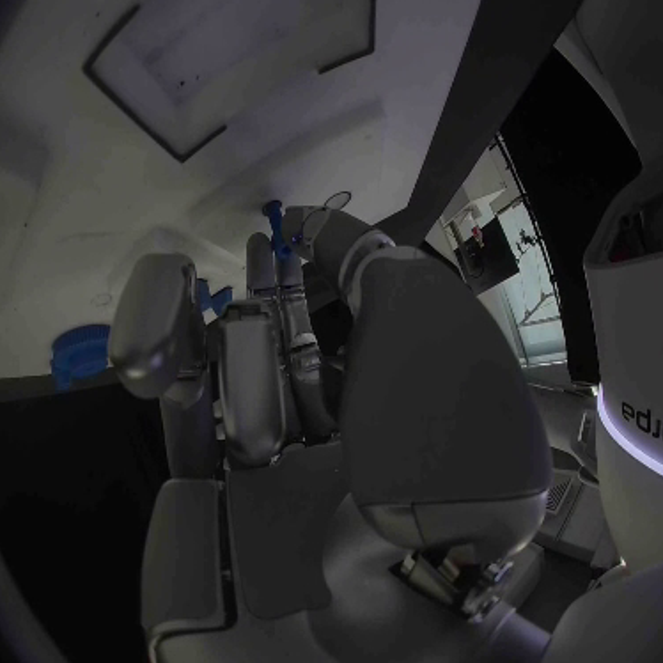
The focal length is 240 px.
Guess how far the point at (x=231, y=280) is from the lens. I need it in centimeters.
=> Roughly 19.3cm from the viewpoint.
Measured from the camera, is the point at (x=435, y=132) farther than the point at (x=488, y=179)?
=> nope
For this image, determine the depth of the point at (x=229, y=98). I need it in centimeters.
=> That's 5.0cm.
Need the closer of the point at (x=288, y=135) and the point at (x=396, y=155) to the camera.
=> The closer one is the point at (x=288, y=135).
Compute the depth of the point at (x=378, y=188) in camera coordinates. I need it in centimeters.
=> That's 17.2cm.
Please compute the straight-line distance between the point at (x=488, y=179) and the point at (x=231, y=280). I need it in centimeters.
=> 172.6cm or so.
